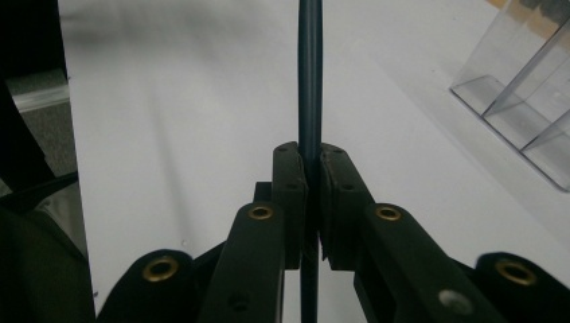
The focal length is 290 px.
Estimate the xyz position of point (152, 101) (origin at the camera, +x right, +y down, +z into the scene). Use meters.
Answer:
(-0.114, -0.051, 0.251)

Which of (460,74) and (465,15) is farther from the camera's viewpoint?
(465,15)

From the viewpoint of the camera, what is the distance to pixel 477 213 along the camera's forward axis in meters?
0.207

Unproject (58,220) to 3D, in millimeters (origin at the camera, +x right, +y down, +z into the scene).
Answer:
(-240, 63, 307)

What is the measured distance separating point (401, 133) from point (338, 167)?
0.596ft

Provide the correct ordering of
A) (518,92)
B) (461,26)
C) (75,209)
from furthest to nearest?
(461,26) → (75,209) → (518,92)

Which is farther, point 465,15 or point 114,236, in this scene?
point 465,15

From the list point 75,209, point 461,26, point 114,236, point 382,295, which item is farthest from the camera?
point 461,26

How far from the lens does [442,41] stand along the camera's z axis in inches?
12.93

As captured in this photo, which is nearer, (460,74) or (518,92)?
(518,92)

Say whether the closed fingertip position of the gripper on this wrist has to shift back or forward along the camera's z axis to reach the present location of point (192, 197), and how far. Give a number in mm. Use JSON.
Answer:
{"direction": "forward", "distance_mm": 90}

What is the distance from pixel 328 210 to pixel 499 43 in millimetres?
237

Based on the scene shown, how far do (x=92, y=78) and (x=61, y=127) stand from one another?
83.0cm

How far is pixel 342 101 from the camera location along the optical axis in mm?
264

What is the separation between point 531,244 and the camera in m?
0.196

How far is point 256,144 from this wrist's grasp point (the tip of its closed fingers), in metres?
0.124

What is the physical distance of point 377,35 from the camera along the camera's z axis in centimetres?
32.7

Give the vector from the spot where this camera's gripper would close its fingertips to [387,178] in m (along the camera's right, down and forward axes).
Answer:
(0.069, 0.006, 0.108)

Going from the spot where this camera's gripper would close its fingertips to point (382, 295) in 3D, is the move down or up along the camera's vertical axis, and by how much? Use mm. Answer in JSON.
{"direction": "down", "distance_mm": 21}

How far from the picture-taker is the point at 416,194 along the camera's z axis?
21.4cm

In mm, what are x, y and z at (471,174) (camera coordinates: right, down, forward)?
(145, 10, 226)

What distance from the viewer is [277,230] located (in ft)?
0.213

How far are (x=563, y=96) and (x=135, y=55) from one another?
0.352 meters

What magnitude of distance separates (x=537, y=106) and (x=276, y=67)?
21.3cm

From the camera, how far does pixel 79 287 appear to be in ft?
0.822

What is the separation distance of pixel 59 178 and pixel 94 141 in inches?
9.19

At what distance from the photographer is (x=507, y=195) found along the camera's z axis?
0.711 feet
